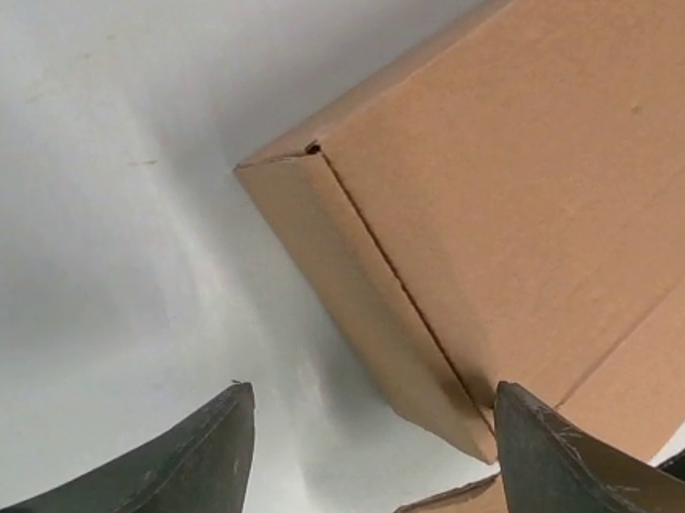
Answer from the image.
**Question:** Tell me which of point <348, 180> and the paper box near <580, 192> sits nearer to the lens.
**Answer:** point <348, 180>

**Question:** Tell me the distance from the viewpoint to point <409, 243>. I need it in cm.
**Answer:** 13.6 centimetres

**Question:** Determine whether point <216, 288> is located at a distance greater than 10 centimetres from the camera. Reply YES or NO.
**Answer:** YES

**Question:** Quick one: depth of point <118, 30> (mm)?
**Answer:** 155 millimetres

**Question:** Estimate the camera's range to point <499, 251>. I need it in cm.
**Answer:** 14.7 centimetres

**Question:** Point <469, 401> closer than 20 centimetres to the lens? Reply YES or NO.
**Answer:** YES

